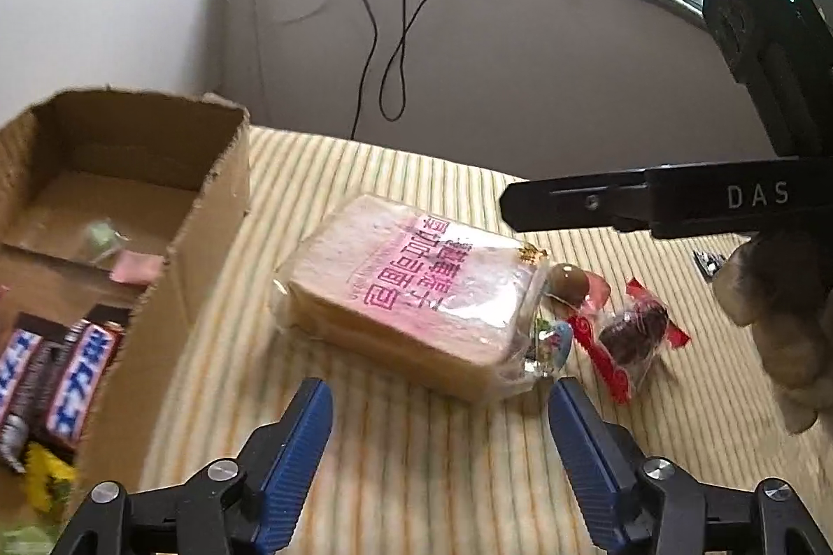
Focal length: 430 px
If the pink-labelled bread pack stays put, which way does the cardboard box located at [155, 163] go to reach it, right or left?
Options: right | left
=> right
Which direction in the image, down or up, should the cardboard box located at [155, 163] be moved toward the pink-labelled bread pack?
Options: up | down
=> down
